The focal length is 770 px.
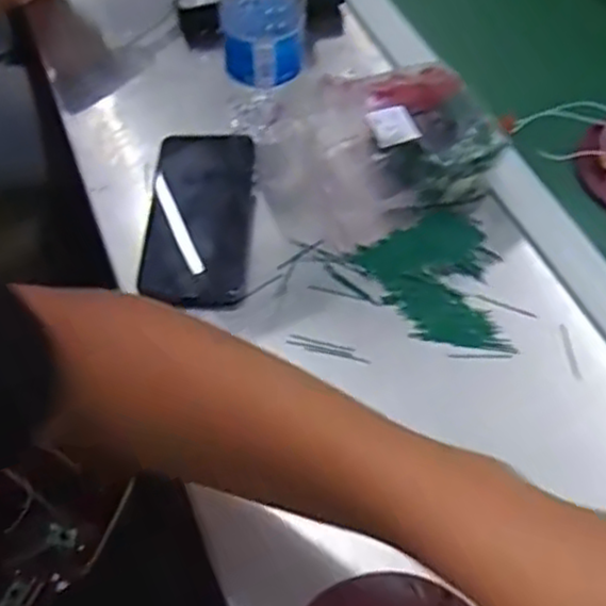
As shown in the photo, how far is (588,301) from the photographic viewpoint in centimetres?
57.9

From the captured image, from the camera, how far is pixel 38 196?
3.295 feet

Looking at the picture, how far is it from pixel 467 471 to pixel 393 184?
12.30 inches

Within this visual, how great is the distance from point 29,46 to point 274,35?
419 mm

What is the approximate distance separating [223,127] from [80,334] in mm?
322

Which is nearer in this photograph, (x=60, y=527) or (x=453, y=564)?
(x=453, y=564)

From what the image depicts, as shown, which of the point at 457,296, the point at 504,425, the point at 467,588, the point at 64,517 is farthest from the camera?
the point at 64,517

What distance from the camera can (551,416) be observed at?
489mm

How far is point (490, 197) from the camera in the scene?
0.620 metres

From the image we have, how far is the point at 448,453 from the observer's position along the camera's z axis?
311 mm

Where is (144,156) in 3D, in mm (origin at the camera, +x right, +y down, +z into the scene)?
(-135, -125, 648)

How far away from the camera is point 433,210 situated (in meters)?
0.604

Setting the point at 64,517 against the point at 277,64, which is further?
the point at 64,517

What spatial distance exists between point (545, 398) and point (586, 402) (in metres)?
0.025

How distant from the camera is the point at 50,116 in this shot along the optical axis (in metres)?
0.931

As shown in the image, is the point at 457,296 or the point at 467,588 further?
the point at 457,296

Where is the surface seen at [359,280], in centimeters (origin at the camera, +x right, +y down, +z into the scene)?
(4.1, -1.6, 56.1)

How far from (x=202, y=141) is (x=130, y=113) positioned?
87 millimetres

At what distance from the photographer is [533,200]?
590mm

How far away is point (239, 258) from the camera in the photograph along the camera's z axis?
0.566m

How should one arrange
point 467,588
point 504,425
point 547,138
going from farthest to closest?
point 547,138
point 504,425
point 467,588

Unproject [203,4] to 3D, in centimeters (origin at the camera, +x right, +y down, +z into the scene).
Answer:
(-9.6, -28.9, 73.7)

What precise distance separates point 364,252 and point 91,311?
24.8 cm
